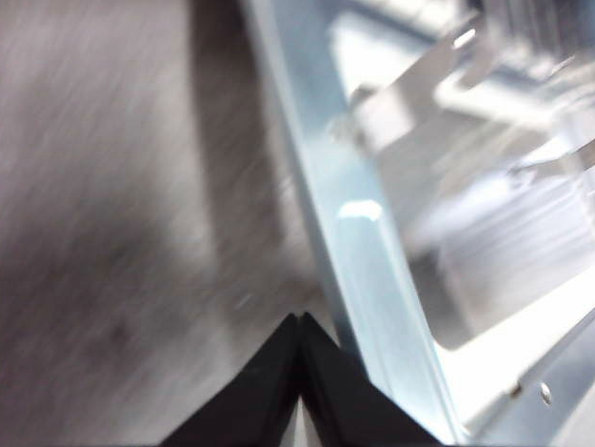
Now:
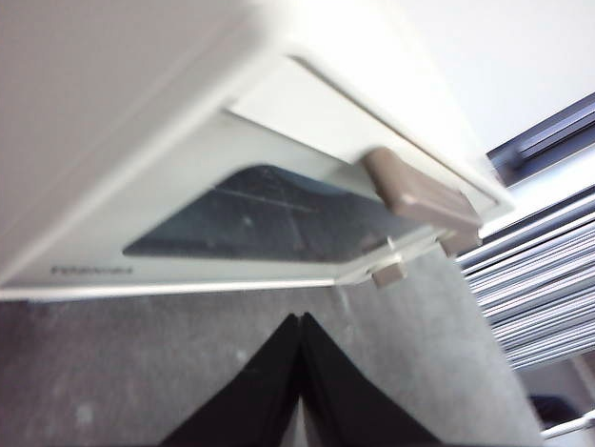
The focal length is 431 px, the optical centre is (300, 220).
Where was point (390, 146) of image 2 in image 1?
out of view
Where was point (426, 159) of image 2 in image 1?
out of view
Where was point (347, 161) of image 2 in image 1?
out of view
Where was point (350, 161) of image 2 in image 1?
out of view
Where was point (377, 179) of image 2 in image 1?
out of view
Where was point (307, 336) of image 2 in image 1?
on the gripper
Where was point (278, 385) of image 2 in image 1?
on the gripper
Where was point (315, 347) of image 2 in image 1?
on the gripper
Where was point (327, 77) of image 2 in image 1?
out of view
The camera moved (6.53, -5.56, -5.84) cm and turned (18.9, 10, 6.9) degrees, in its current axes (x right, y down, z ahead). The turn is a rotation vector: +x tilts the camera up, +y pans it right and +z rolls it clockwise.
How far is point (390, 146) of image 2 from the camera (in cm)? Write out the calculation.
Same point in image 1: out of view, so can't triangulate
Estimated depth ≈ 17.8 cm
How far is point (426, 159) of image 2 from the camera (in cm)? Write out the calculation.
Same point in image 1: out of view, so can't triangulate
Estimated depth ≈ 20.2 cm
